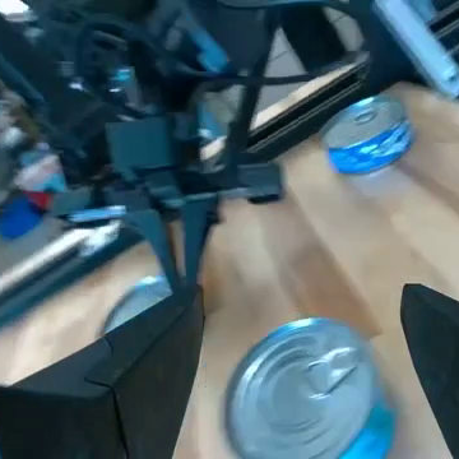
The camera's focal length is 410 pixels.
Would cropping away the left half of this picture keep the part of the silver-lidded tin near column 309, row 409 in view? -> yes
Which side edge, right or left, would the silver-lidded tin near column 309, row 409 leave the frame through if it took the longest horizontal path out? -> left
